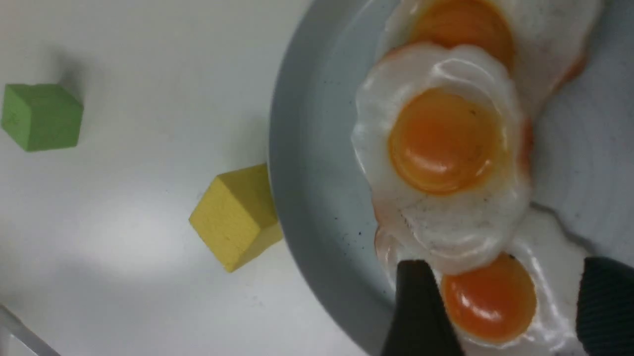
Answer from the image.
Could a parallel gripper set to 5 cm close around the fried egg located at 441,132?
No
